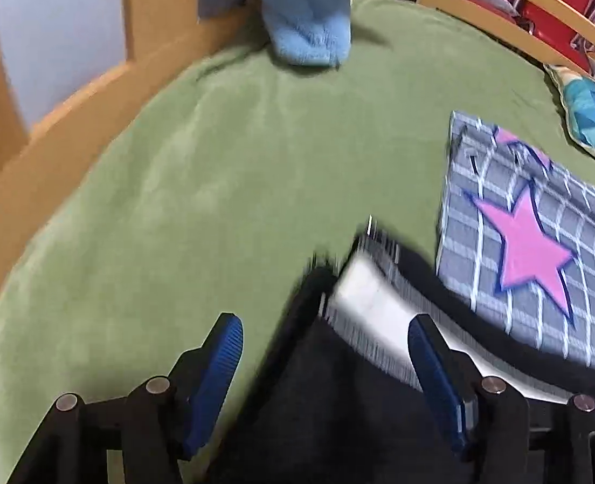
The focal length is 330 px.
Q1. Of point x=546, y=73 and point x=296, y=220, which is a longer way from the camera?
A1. point x=546, y=73

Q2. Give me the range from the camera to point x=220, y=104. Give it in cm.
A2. 34.2

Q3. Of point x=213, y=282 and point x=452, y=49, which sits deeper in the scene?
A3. point x=452, y=49

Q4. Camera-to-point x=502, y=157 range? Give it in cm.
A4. 34.1

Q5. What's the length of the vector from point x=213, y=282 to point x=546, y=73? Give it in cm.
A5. 101.5

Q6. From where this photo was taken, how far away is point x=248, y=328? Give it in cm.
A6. 22.0

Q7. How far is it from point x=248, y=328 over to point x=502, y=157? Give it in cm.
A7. 34.7

